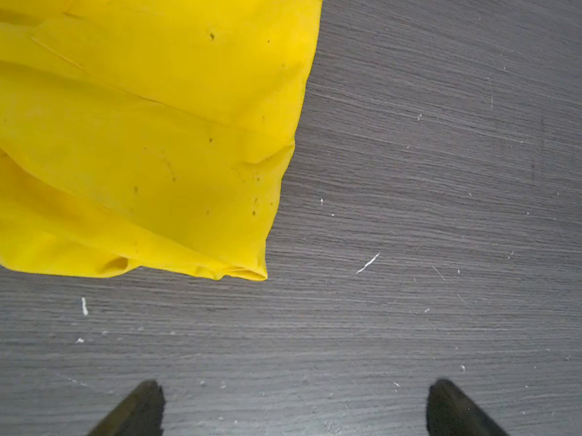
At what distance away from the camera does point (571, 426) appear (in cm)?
28.6

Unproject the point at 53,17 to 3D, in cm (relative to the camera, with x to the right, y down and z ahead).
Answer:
(-13.0, -10.3, 17.7)

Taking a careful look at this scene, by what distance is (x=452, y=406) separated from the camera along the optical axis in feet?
0.275

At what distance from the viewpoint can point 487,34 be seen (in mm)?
304

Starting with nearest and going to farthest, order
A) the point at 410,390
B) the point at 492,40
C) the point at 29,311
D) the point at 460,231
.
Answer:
1. the point at 29,311
2. the point at 410,390
3. the point at 460,231
4. the point at 492,40

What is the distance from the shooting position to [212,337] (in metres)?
0.208

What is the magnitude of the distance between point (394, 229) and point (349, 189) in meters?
0.047

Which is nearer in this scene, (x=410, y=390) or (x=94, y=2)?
(x=94, y=2)

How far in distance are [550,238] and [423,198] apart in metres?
0.142

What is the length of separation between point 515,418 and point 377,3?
343mm

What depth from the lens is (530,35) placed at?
0.321 meters

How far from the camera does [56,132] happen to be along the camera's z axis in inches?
5.83

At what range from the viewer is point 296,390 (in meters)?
0.220

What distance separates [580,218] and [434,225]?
0.568ft

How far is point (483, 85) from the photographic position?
0.972ft

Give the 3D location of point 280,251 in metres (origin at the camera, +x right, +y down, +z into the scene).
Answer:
(-0.007, 0.022, 0.225)

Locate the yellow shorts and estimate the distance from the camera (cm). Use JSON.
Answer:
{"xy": [68, 113], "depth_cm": 15.2}

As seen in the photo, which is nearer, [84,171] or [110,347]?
[84,171]
